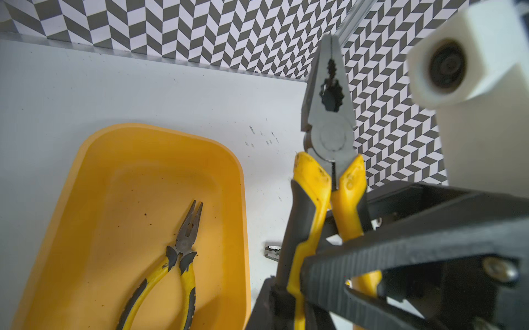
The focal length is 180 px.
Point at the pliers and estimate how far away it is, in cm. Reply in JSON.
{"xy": [329, 181], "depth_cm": 8.2}
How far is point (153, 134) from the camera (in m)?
0.25
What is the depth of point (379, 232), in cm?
7.3
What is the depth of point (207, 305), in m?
0.24
